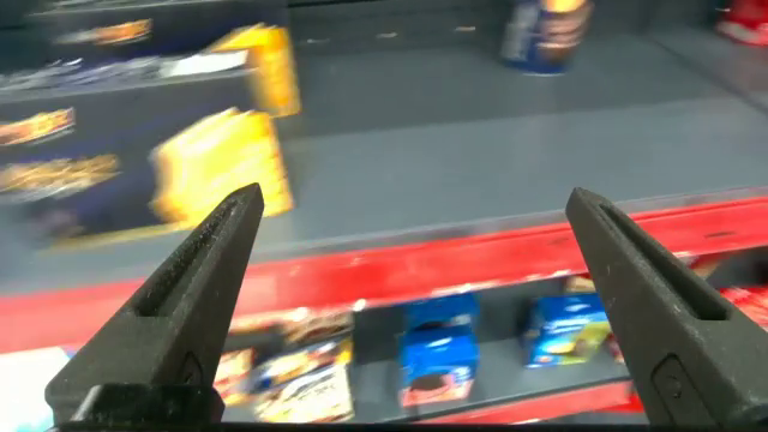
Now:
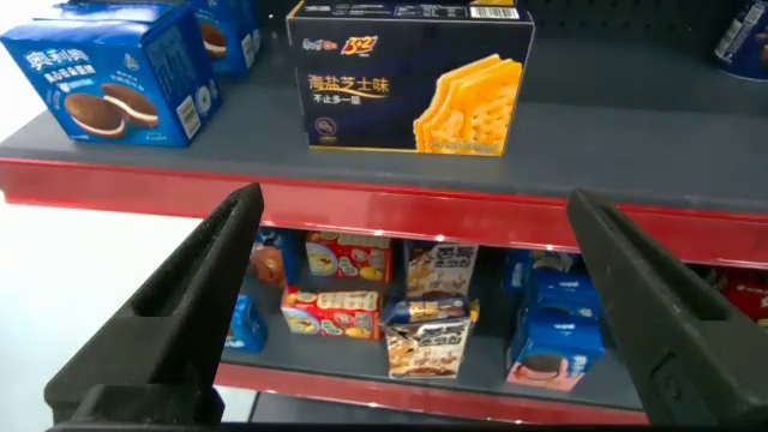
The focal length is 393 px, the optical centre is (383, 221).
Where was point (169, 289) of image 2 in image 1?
on the gripper
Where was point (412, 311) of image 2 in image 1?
[276, 371]
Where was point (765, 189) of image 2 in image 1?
[554, 194]
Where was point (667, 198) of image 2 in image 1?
[464, 225]
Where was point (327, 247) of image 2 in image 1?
hidden
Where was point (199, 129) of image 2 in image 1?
out of view
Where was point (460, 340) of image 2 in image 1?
[337, 385]
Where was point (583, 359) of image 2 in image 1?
[465, 369]
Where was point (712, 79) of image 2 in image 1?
[511, 80]
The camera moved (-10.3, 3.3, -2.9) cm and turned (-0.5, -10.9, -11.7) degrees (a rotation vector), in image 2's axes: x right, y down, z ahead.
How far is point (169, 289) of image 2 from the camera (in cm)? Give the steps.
Match in image 1: it moves with the camera, so can't triangulate
Estimated depth ≈ 8.8 cm
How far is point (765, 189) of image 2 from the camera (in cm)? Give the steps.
Match in image 1: (554, 194)
Lens distortion: small
Without the rotation = (554, 194) rotated by (0.5, 10.9, 11.7) degrees = (654, 235)
Disparity in x = 654 - 765 = -111 px
Pixels from centre = 654 - 383 = 271 px
Depth = (focal length * move right - pixels from centre * move ahead) / disparity = (393 * (-10.3) - 271 * (-2.9)) / (-111) = (-4047.9 - (-785.9)) / (-111) = -3262 / (-111) = 29.4 cm
